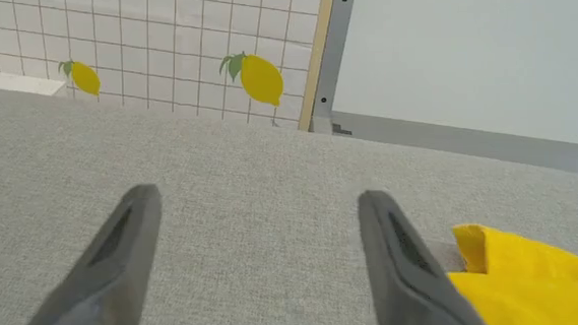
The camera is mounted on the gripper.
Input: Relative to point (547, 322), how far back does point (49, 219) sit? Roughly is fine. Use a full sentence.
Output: Subtracting the depth of point (547, 322) from that of point (49, 219) gives 41 millimetres.
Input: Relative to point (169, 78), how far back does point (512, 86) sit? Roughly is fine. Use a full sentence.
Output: Subtracting the depth of point (169, 78) from that of point (512, 86) gives 173 millimetres.
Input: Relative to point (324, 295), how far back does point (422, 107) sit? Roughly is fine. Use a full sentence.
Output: Subtracting the depth of point (324, 295) from that of point (422, 107) gives 860 millimetres.
